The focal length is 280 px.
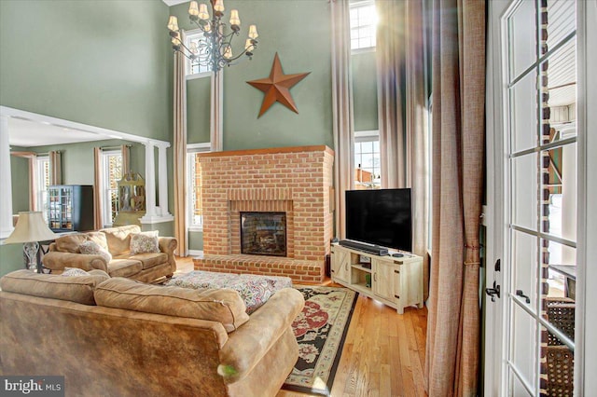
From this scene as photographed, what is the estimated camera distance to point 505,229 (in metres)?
1.31

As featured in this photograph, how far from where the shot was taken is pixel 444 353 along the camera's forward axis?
162 centimetres

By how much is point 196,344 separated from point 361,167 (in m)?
4.03

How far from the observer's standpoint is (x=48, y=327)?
1562 millimetres

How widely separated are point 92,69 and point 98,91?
34 cm

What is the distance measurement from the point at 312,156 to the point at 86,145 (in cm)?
589

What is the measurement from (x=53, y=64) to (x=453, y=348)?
18.6 feet

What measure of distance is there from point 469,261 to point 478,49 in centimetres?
109

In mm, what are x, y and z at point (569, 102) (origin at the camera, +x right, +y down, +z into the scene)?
(922, -325, 953)

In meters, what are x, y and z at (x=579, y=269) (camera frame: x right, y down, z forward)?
(0.83, 0.21, 0.83)

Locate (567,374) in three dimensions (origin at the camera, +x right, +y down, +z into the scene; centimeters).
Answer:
(94, 61, 97)

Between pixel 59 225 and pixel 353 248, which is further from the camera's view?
pixel 59 225

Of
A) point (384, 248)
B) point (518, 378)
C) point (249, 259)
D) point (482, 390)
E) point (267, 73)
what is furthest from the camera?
point (267, 73)

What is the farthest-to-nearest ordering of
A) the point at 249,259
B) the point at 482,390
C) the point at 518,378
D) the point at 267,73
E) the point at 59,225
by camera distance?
the point at 59,225, the point at 267,73, the point at 249,259, the point at 482,390, the point at 518,378

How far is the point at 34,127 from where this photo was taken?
17.0 ft

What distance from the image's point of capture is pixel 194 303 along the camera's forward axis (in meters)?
1.35

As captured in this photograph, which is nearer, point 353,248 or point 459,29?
point 459,29

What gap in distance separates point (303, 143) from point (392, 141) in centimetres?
154

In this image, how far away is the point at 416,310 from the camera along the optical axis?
314cm

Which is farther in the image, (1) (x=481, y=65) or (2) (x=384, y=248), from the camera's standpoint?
(2) (x=384, y=248)

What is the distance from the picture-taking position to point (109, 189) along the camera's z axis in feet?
21.7

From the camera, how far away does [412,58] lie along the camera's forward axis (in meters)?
3.58

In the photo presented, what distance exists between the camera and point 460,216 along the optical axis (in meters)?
1.58
